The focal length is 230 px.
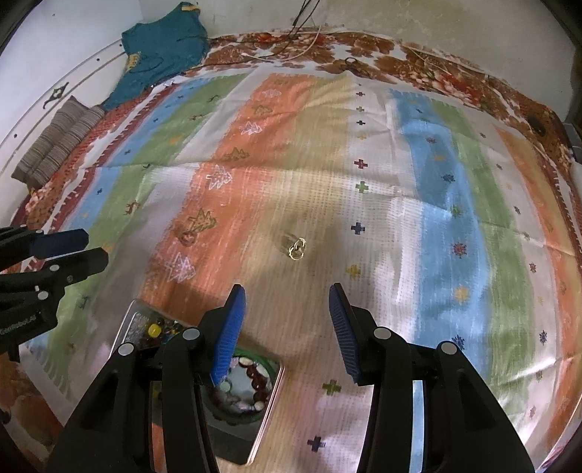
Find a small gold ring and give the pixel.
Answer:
(297, 249)

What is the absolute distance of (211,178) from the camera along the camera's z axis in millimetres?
303

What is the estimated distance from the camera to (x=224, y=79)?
0.50 m

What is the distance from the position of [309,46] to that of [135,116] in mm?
603

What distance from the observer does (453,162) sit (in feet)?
1.01

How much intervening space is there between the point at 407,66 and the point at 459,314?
725 millimetres

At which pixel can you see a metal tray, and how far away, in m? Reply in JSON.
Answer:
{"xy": [271, 402], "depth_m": 0.162}

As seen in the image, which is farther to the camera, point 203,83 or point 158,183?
point 203,83

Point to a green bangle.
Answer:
(262,359)

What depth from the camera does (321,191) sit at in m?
0.28

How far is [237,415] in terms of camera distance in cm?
16.0

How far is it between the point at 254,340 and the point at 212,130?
1.179 ft

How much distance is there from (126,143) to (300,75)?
45.6cm

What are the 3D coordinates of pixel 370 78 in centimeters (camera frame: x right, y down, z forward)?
(21.4, -42.6, 48.6)

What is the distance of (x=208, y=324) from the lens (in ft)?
0.28

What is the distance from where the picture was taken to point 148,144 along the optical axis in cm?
37.6

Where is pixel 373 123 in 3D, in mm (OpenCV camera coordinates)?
(149, -204, 361)

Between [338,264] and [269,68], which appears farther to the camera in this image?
[269,68]

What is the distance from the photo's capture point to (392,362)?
0.202 ft

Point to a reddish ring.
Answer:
[188,238]
